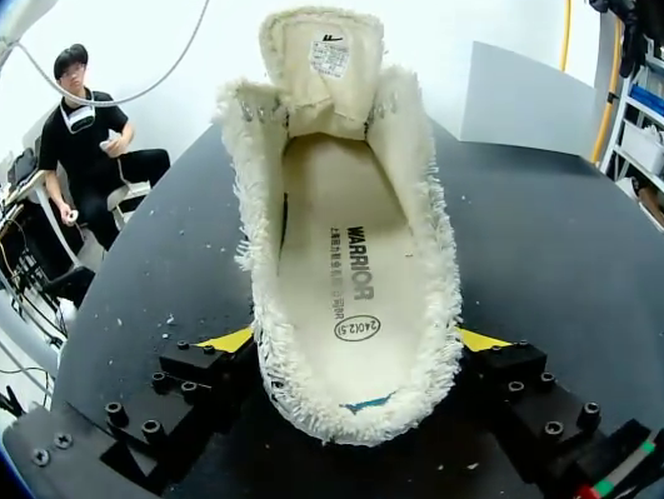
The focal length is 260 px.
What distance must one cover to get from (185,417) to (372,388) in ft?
0.195

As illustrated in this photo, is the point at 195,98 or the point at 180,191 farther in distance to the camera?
the point at 195,98

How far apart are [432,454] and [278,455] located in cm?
6.1

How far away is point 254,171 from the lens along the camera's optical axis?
3.86 inches

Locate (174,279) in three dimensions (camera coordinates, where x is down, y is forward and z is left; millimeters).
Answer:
(20, 151, 104)

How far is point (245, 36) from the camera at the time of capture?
1.019m

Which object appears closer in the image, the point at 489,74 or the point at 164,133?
the point at 489,74

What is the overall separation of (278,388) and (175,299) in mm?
102

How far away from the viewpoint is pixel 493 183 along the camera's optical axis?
0.714 ft

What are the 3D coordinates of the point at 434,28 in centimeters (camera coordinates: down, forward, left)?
(-95.1, 77.1, -41.6)

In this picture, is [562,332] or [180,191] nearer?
[562,332]

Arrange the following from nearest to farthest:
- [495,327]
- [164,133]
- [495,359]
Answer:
[495,359] < [495,327] < [164,133]

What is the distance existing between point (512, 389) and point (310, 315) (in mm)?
79

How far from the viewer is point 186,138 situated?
140.2 centimetres

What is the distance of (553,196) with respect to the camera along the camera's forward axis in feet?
0.657

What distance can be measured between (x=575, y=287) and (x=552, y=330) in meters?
0.050

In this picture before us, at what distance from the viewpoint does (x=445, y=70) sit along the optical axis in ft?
0.945

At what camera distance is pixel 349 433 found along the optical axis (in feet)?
0.220

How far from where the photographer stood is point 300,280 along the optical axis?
4.61 inches

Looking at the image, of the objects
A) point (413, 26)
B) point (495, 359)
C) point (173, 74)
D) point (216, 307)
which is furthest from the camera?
point (173, 74)

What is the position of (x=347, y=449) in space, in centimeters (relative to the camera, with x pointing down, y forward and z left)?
(7.9, 8.2, -0.4)

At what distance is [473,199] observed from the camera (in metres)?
0.197

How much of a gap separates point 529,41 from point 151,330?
1.064m
